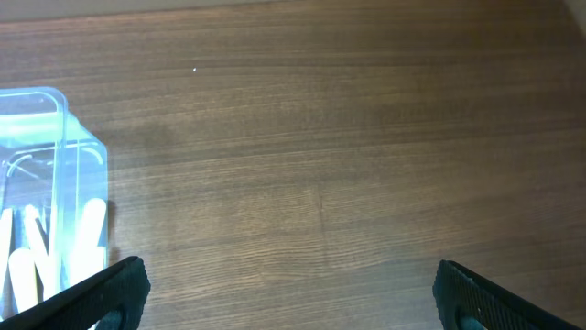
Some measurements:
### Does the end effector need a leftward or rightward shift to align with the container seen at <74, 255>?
left

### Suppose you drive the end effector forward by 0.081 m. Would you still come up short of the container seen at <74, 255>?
yep

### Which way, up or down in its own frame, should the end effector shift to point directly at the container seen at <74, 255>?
down

